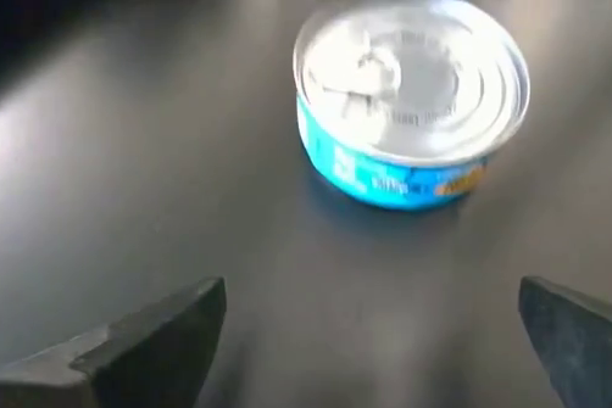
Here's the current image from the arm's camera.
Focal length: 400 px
Q: Is the teal-sided can seen at column 410, row 100 to the gripper's left or to its right?
A: right
Q: Camera-to-teal-sided can seen at column 410, row 100 range? Round it.
A: approx. 13 centimeters
